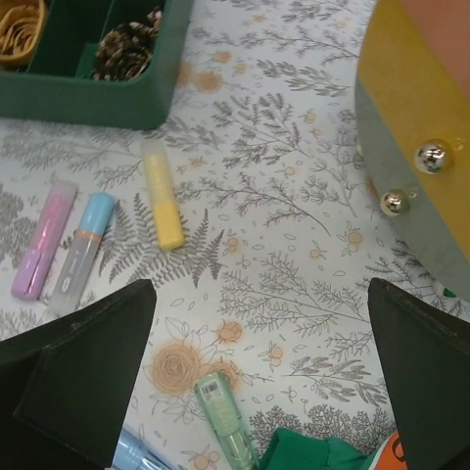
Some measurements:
Filling the blank in 'the green highlighter at (214,392) is to the ___ of the pink highlighter at (29,281)', which word makes it false, left or right? left
To help someone find the green highlighter at (214,392), should I tell them to look right of the pink highlighter at (29,281) in the image? yes
In a y-up frame laid over the photo, is the y component of the offset vector from the green highlighter at (214,392) toward the pink highlighter at (29,281) positive or negative? positive
